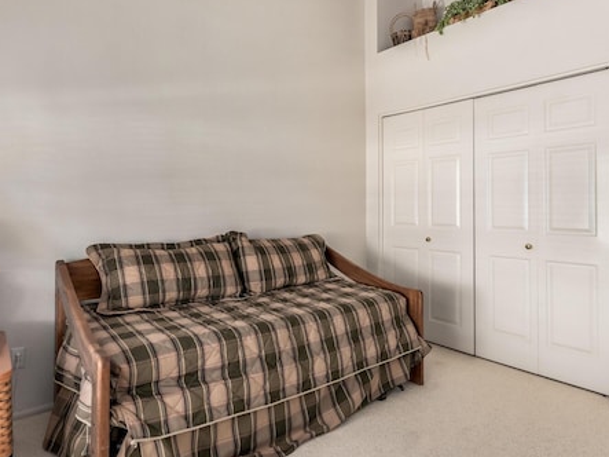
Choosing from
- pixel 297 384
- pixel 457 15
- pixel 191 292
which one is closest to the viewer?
pixel 297 384

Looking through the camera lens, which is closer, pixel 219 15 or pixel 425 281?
pixel 219 15

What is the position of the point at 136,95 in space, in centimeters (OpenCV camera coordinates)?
(-102, -80, 273)

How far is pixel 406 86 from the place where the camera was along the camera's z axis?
139 inches

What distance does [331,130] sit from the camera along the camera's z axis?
11.9 ft

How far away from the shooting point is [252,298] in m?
2.71

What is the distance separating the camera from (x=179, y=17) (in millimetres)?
2872

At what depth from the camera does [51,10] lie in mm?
2441

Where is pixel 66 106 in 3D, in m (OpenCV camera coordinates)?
(-1.33, -0.68, 2.51)

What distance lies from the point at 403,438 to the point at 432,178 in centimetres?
190

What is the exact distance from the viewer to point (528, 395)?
2.69 metres

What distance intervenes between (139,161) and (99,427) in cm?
164

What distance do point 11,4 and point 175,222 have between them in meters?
1.46

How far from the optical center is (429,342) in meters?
3.62

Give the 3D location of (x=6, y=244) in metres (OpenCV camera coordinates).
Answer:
(-1.56, 0.08, 2.36)

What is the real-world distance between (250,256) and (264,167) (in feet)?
2.38

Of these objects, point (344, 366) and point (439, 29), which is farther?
point (439, 29)

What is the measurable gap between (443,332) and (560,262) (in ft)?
3.35

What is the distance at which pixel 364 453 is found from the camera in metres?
2.10

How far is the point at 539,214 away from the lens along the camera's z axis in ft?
9.54

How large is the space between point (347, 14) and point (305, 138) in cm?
109

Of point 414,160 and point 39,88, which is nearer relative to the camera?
point 39,88

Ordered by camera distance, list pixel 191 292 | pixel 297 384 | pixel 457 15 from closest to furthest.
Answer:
pixel 297 384 < pixel 191 292 < pixel 457 15
